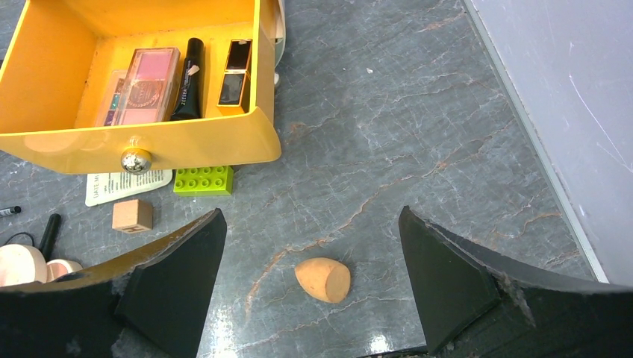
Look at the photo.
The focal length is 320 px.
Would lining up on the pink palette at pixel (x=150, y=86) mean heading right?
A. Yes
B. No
B.
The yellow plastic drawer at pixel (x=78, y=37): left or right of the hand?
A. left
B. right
A.
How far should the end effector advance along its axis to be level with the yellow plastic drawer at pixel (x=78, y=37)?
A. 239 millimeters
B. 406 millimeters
A.
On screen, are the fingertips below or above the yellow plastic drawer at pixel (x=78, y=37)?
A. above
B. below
B.
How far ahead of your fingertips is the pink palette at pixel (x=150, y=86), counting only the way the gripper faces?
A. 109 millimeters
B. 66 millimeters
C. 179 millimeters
C.
